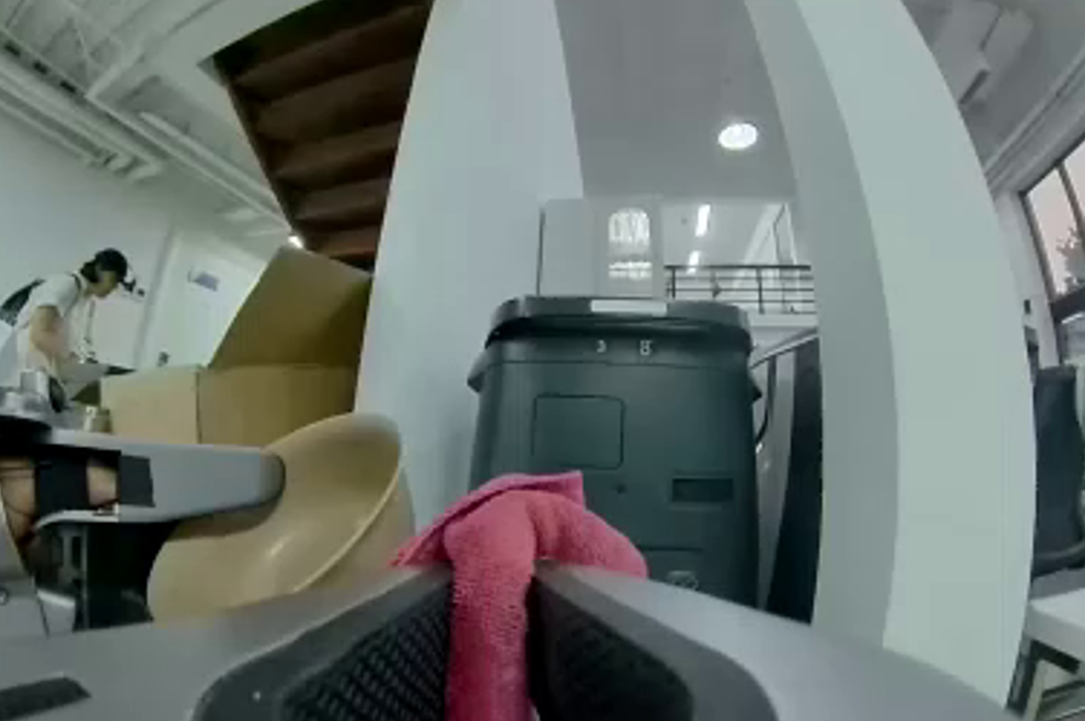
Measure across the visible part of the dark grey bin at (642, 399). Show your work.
Physical size ≈ 50.5 cm
Edge pixels: (474, 451), (751, 451)
Size in the image = 751 - 474 = 277 px
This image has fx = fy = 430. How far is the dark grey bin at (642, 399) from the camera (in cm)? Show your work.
Depth = focal length × physical size / size in the image = 430 × 50.5 / 277 = 78.4 cm
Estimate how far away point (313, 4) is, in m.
1.600
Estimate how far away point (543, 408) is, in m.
0.750
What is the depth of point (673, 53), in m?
2.973
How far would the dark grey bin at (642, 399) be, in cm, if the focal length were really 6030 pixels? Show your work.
Depth = focal length × physical size / size in the image = 6030 × 50.5 / 277 = 1099.3 cm
